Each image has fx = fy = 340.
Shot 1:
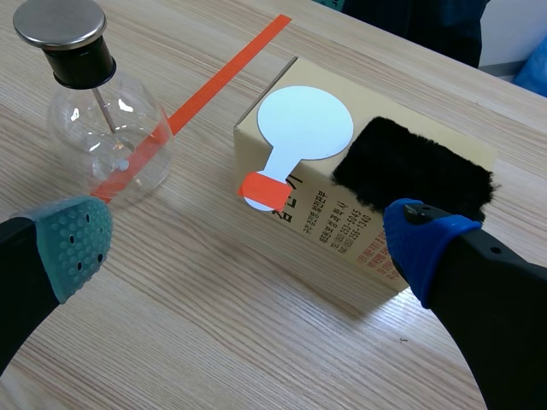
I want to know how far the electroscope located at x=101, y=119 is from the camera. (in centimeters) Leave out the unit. 24.6
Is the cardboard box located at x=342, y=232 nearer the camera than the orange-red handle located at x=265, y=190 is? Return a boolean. False
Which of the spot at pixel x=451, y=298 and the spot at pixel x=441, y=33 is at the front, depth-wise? spot at pixel x=451, y=298
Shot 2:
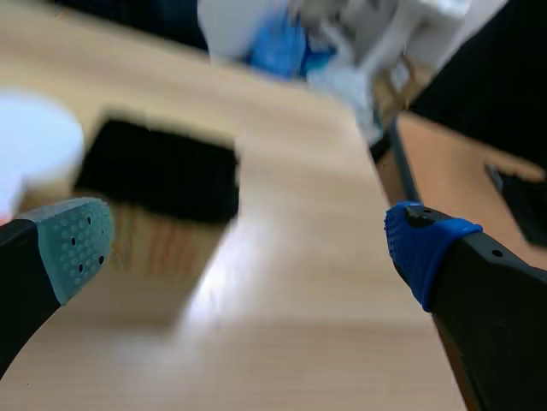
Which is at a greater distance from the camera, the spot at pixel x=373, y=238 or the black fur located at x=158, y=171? spot at pixel x=373, y=238
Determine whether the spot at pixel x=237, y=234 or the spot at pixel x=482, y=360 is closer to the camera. spot at pixel x=482, y=360
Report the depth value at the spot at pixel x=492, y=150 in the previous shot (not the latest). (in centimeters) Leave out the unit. 23.9
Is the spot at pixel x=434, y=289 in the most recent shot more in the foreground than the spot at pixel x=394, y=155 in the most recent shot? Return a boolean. True
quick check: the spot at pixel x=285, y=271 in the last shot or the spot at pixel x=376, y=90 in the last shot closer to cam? spot at pixel x=285, y=271 in the last shot
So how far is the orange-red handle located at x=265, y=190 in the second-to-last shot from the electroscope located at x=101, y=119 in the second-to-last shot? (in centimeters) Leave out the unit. 14.0
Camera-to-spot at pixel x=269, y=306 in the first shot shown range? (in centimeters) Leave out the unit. 28.8
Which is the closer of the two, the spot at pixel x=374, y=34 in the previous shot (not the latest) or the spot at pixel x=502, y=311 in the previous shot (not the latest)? spot at pixel x=502, y=311 in the previous shot (not the latest)
